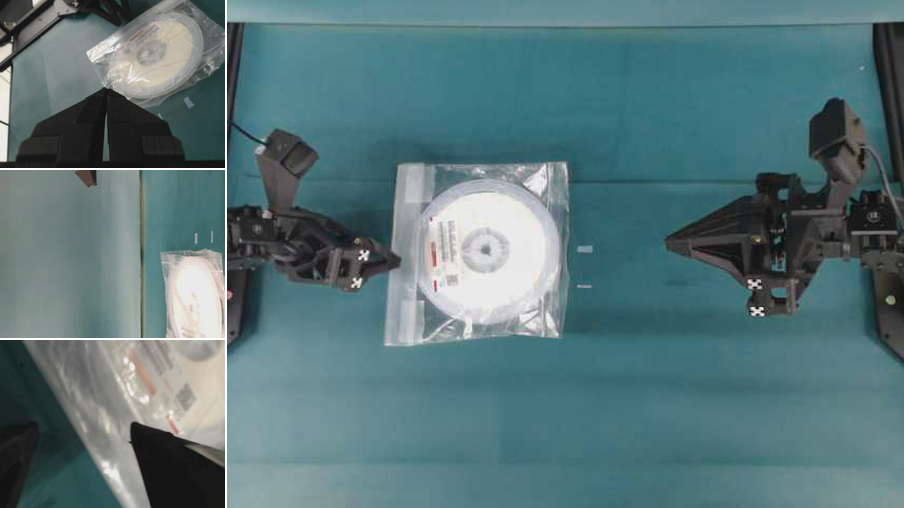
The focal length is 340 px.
Query: Which is farther from the spot the photo was taken from, the bag near (94, 393) or point (202, 400)?
Result: point (202, 400)
Query: Estimate the distance that separates point (142, 340) and the bag near (94, 393). Answer in inches.
Result: 1.7
Query: Depth reading at point (127, 432), in inches?
Result: 7.5
Query: Is the camera closer to point (65, 441) than to point (190, 397)? (Y/N)
Result: Y.
Query: Could you estimate how far point (101, 358) is from the camera, in inches?
Result: 7.0
Query: Depth estimate for point (142, 340), please. Answer in inches.
Result: 7.6
Query: How far off is point (146, 388) from whoever took this picture, in inches?
Result: 7.8
